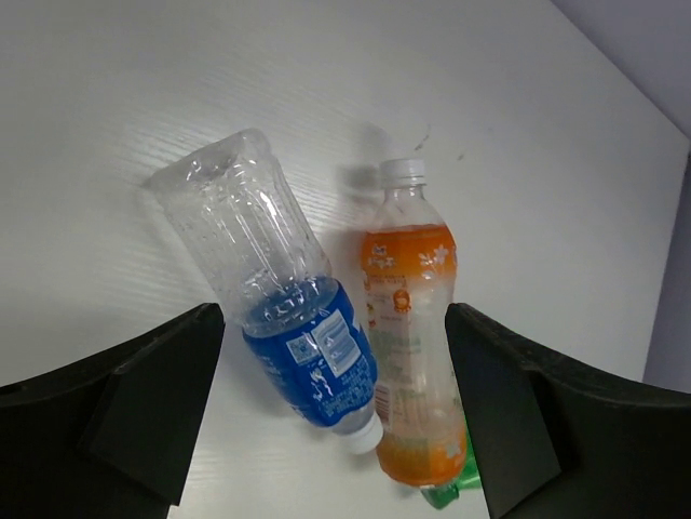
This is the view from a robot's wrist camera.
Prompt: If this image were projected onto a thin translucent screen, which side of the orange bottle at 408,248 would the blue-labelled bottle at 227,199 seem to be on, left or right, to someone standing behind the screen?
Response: right

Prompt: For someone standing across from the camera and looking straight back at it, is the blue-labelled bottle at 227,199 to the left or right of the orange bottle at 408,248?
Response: right

